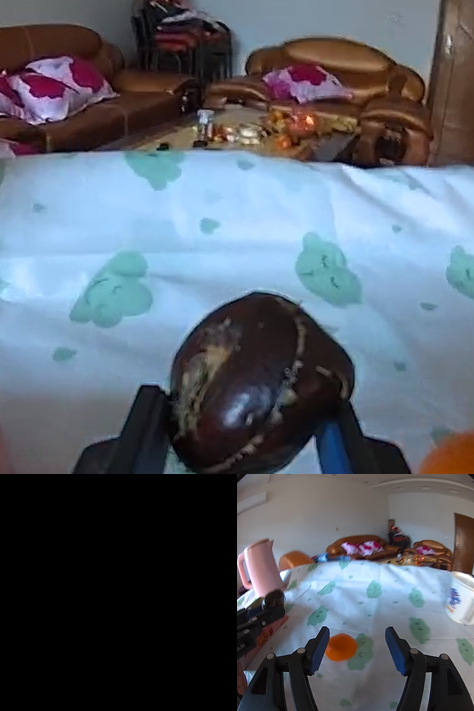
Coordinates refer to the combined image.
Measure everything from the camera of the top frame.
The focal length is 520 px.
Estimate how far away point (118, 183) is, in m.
0.356
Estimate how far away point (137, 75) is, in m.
3.351
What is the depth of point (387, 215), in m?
0.387
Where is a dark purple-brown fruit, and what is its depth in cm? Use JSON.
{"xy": [260, 385], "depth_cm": 9.8}
